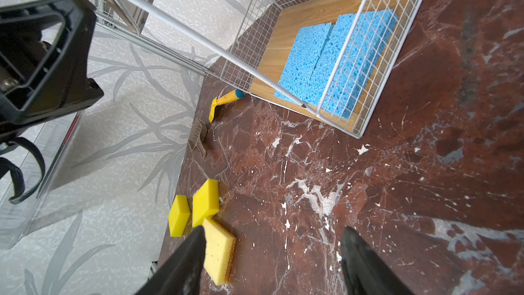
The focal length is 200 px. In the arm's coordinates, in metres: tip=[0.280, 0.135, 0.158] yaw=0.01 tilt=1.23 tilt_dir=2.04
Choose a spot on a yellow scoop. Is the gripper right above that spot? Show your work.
Yellow scoop: pixel (235, 94)
Where the gripper would land: (399, 239)
Gap right in the image ≈ -0.275 m
Gap up in the image ≈ 0.304 m
Image right, in the arm's axes = (cos(yaw), sin(yaw)) = (cos(0.01), sin(0.01)) = (1.000, 0.010)
Image up, in the arm's axes = (-sin(yaw), cos(yaw)) = (-0.010, 1.000)
Move = gap right × image right + gap up × image up = -0.275 × (1.000, 0.010) + 0.304 × (-0.010, 1.000) = (-0.278, 0.301) m
New position = tip + move = (0.280, 0.135) + (-0.278, 0.301) = (0.002, 0.436) m
Length of the move = √((-0.278)² + 0.301²) = 0.410 m
Lined up (within 0.02 m)? 0.410 ≥ 0.02, so no
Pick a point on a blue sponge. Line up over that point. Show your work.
Blue sponge: pixel (312, 36)
Where the gripper would land: (399, 239)
Gap right in the image ≈ -0.032 m
Gap up in the image ≈ 0.264 m
Image right, in the arm's axes = (cos(yaw), sin(yaw)) = (cos(0.01), sin(0.01)) = (1.000, 0.010)
Image up, in the arm's axes = (-sin(yaw), cos(yaw)) = (-0.010, 1.000)
Move = gap right × image right + gap up × image up = -0.032 × (1.000, 0.010) + 0.264 × (-0.010, 1.000) = (-0.035, 0.264) m
New position = tip + move = (0.280, 0.135) + (-0.035, 0.264) = (0.245, 0.399) m
Length of the move = √((-0.035)² + 0.264²) = 0.266 m
Lined up to begin with (within 0.02 m)? 0.266 ≥ 0.02, so no
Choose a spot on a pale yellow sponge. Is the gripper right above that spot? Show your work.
Pale yellow sponge: pixel (220, 240)
Where the gripper would land: (399, 239)
Gap right in the image ≈ -0.298 m
Gap up in the image ≈ 0.007 m
Image right, in the arm's axes = (cos(yaw), sin(yaw)) = (cos(0.01), sin(0.01)) = (1.000, 0.010)
Image up, in the arm's axes = (-sin(yaw), cos(yaw)) = (-0.010, 1.000)
Move = gap right × image right + gap up × image up = -0.298 × (1.000, 0.010) + 0.007 × (-0.010, 1.000) = (-0.298, 0.004) m
New position = tip + move = (0.280, 0.135) + (-0.298, 0.004) = (-0.018, 0.139) m
Length of the move = √((-0.298)² + 0.004²) = 0.298 m
Lined up (within 0.02 m)? 0.298 ≥ 0.02, so no
